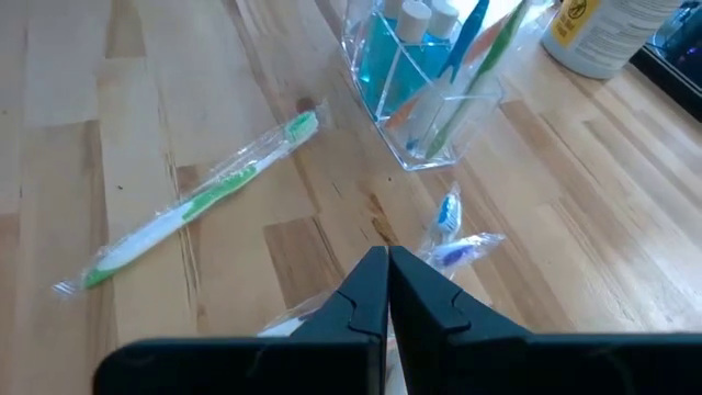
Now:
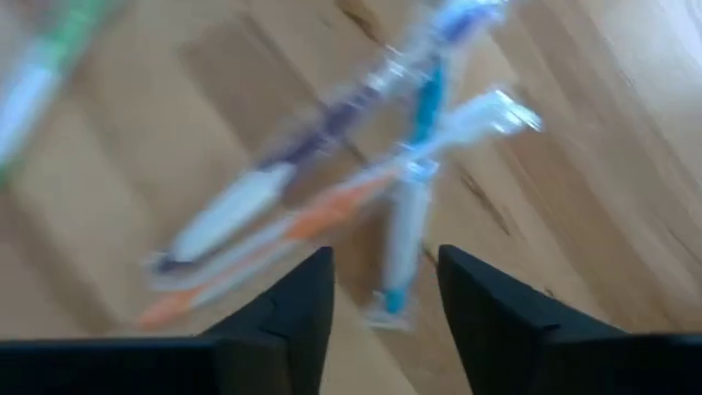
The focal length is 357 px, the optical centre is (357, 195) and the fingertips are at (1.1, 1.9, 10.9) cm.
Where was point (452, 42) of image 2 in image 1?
[445, 265]
